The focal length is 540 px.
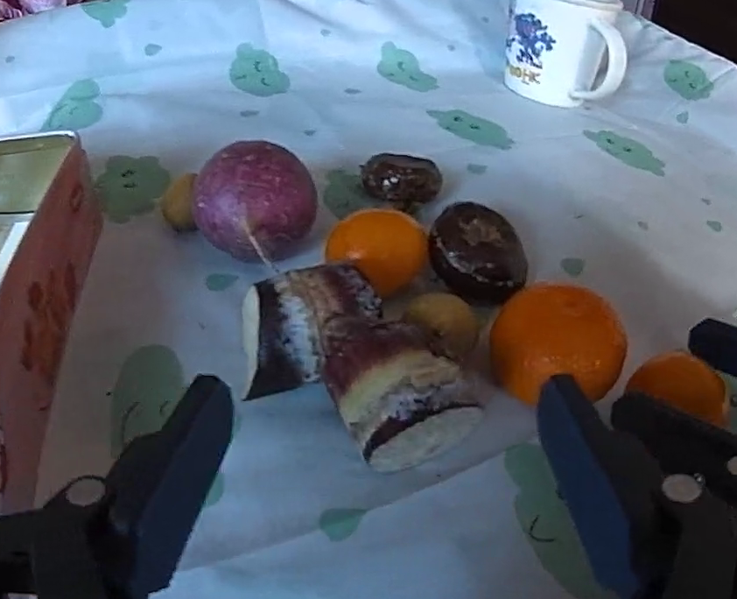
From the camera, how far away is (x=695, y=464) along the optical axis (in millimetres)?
122

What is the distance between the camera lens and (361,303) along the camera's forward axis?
165 millimetres

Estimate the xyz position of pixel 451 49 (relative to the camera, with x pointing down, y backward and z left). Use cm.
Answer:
(-21.9, -43.2, -7.3)

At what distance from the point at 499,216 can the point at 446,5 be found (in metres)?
0.324

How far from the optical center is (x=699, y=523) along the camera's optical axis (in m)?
0.065

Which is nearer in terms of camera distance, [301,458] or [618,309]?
[301,458]

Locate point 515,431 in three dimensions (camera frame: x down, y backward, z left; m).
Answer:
(0.045, -0.172, -0.049)

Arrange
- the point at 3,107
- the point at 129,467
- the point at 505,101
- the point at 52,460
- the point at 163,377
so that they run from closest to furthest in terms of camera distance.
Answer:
the point at 129,467 → the point at 52,460 → the point at 163,377 → the point at 3,107 → the point at 505,101

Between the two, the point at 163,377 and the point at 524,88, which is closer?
the point at 163,377

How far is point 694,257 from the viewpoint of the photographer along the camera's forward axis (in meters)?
0.254

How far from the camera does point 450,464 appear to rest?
0.161 metres

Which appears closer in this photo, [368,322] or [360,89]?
[368,322]

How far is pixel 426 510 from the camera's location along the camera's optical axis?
0.149m

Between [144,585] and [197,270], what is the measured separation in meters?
0.165

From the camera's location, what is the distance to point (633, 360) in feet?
0.646

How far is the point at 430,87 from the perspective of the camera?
1.305 ft

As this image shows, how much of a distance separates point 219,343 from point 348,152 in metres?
0.156

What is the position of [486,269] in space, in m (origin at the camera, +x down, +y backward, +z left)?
(-0.011, -0.204, -0.046)

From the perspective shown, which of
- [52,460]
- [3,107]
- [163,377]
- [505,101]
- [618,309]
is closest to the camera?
[52,460]

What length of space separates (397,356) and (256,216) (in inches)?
3.30

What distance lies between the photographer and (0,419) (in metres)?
0.126

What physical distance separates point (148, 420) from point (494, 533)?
0.114 meters

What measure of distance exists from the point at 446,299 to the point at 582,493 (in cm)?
10.5
